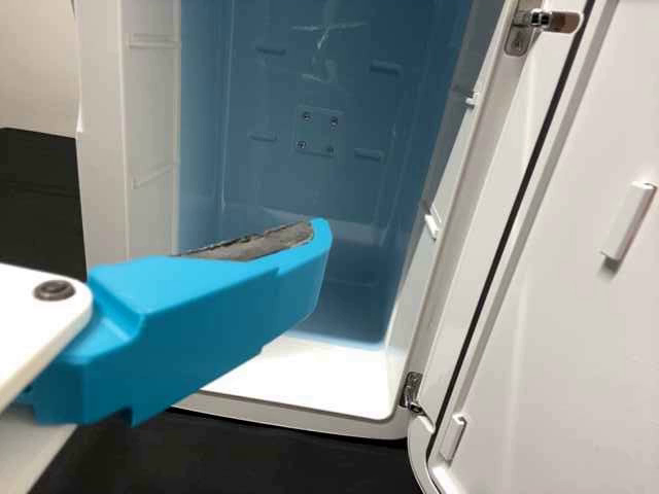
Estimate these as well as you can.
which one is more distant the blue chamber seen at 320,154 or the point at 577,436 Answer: the blue chamber seen at 320,154
